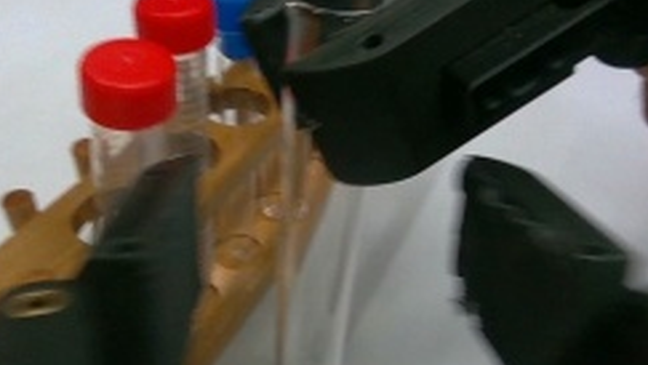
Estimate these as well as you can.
Check this for me: is the red screw cap at pixel <126, 65> narrower than 4 centimetres?
A: Yes
B: No
Answer: A
Which way should someone move the red screw cap at pixel <126, 65> so it appears centred left-to-right in the photo, with the camera unchanged?
A: right
B: left
Answer: A
